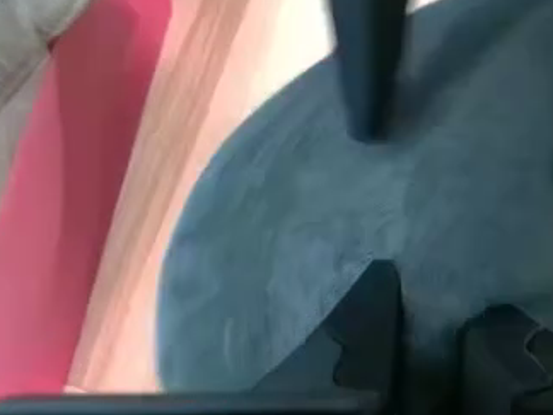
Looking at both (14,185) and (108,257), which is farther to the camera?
(108,257)

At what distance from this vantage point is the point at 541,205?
0.326ft

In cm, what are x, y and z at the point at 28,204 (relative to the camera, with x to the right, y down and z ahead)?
(-9.2, -0.2, 22.5)

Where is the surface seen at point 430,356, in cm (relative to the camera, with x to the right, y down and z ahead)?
(2.5, 2.4, 8.6)

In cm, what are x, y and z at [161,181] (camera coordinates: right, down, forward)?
(-5.4, -1.2, 27.7)

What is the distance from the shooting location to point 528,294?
94 mm

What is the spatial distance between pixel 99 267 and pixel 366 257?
18.6 centimetres

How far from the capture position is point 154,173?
0.280 meters

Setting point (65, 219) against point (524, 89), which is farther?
point (65, 219)

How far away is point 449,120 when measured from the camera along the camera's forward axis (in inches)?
4.43

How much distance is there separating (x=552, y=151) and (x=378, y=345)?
0.060 m

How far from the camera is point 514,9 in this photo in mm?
109

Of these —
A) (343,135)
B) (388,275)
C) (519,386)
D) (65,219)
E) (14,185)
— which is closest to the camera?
(519,386)

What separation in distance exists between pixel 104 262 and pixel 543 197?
0.218 m

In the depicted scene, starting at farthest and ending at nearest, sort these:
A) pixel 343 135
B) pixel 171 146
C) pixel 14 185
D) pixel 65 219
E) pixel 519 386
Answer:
pixel 171 146, pixel 65 219, pixel 14 185, pixel 343 135, pixel 519 386

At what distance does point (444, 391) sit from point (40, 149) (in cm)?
19.1

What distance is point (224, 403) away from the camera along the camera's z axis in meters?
0.037

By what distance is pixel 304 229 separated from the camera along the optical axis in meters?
0.131

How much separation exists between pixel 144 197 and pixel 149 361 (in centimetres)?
7.6

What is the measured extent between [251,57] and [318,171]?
169mm

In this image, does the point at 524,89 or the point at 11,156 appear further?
the point at 11,156

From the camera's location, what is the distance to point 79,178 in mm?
253

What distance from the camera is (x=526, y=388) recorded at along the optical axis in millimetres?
57
